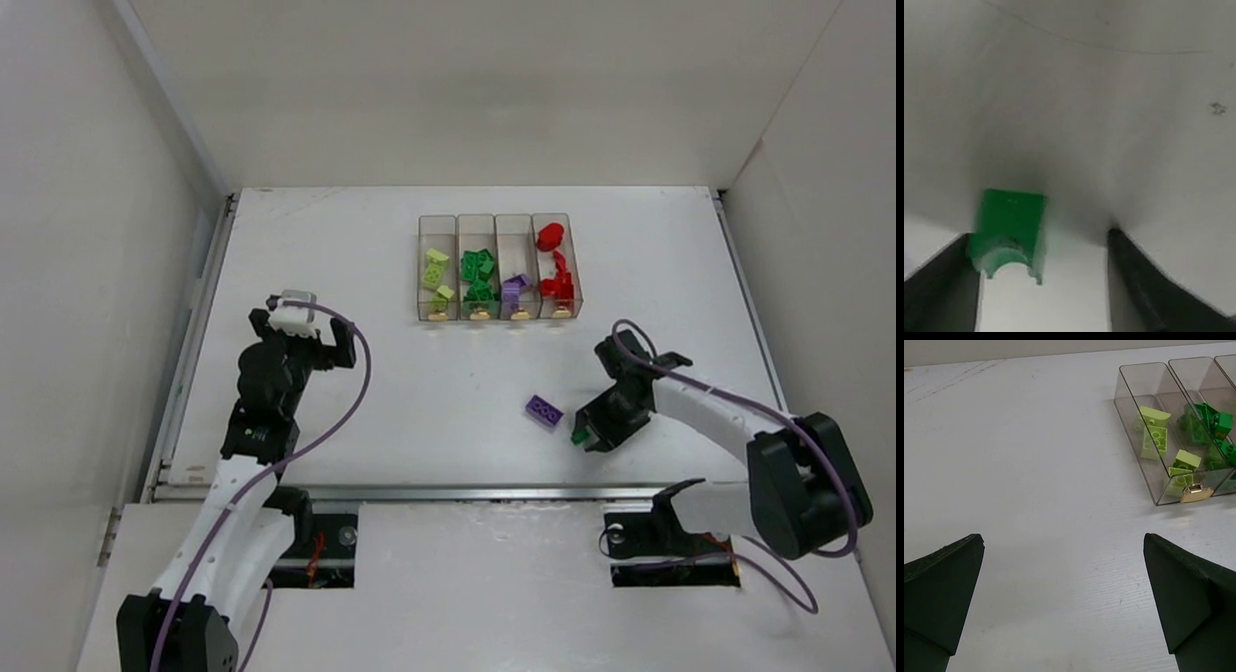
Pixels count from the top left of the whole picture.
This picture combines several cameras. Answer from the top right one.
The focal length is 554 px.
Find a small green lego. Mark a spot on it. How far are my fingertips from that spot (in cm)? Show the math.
Where the fingertips would meet: at (1043, 241), depth: about 14.9 cm
Small green lego: at (1009, 236), depth: about 12.9 cm
Ahead = object depth - fingertip depth = 12.9 - 14.9 = -2.0 cm
Right of the fingertips: about -0.7 cm
Down from the fingertips: about -0.4 cm
Straight-line distance = sqrt(ahead^2 + right^2 + down^2) = sqrt((-2.0)^2 + (-0.7)^2 + (-0.4)^2) = 2.2 cm
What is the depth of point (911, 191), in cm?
13.9
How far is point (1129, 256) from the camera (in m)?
0.119
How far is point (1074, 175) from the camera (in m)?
0.125
